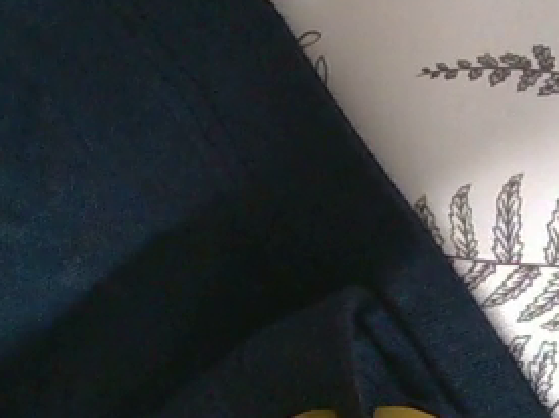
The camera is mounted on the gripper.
If I'm looking through this camera, how far away is the point at (29, 307)? -> Its depth is about 0.139 m.
Tell me the distance between the camera and the point at (67, 215). -> Estimated at 0.134 m.
Depth to the point at (509, 346), please. -> Depth: 0.124 m.
please estimate depth for the point at (547, 140) -> That's 0.116 m.
what depth is the point at (414, 21) at -> Around 0.117 m.
Less than 0.2 m between the lens and the point at (109, 95)? Write 1 for yes and 0 for no. -> 1
